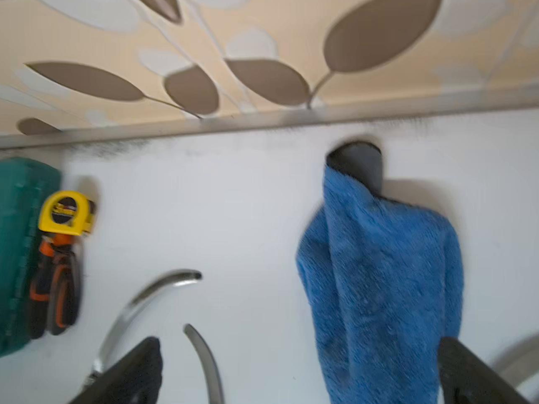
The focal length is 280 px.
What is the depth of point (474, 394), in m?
0.08
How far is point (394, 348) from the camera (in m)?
0.22
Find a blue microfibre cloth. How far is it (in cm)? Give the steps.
Position in the image: (379, 255)
Endpoints: (311, 308), (461, 308)
Span in the image = 461 − 311 = 150 px
True span ≈ 12.8 cm
Depth = focal length × true span ÷ span in the image = 280 × 12.8 ÷ 150 = 23.9 cm
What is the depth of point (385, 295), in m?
0.24
